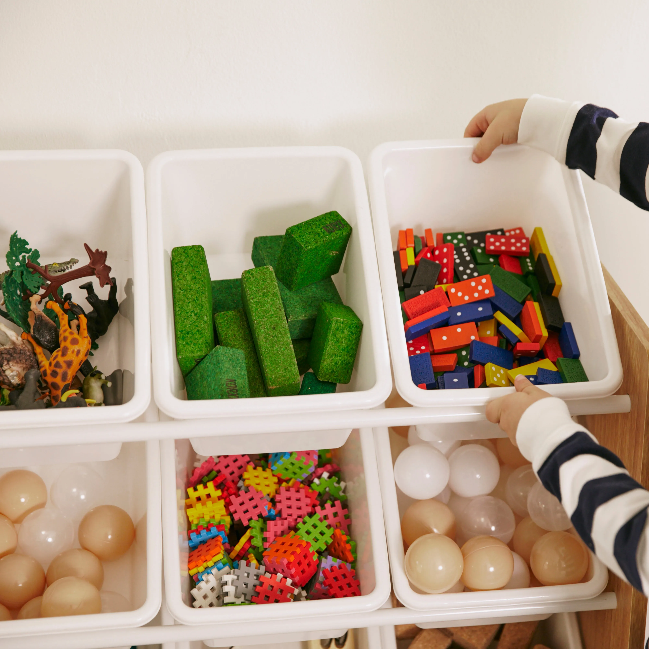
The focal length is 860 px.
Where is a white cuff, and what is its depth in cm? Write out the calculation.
Position in the image: (544, 430)
Opposite edges: (523, 456), (565, 404)
Apparent size = sqrt((565 - 523)^2 + (456 - 404)^2) = 67 px
Physical size ≈ 5.8 cm
Distance = focal length * physical size / apparent size = 860 * 5.8 / 67 = 74.4 cm
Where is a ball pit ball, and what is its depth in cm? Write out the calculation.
Position in the image: (433, 563)
Opposite edges: (422, 590), (444, 536)
Apparent size = sqrt((444 - 422)^2 + (590 - 536)^2) = 58 px
Physical size ≈ 5.5 cm
Distance = focal length * physical size / apparent size = 860 * 5.5 / 58 = 81.6 cm
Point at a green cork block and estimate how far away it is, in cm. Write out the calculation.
Position in the image: (191, 305)
Opposite edges: (189, 245), (193, 367)
Apparent size = sqrt((193 - 189)^2 + (367 - 245)^2) = 122 px
Physical size ≈ 11.8 cm
Distance = focal length * physical size / apparent size = 860 * 11.8 / 122 = 83.2 cm
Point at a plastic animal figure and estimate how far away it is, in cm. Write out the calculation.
Position in the image: (62, 355)
Opposite edges: (52, 404), (66, 303)
Apparent size = sqrt((66 - 52)^2 + (404 - 303)^2) = 102 px
Physical size ≈ 9.8 cm
Distance = focal length * physical size / apparent size = 860 * 9.8 / 102 = 82.6 cm
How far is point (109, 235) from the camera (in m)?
0.919
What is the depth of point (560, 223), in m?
0.912
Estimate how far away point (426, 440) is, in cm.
87.4
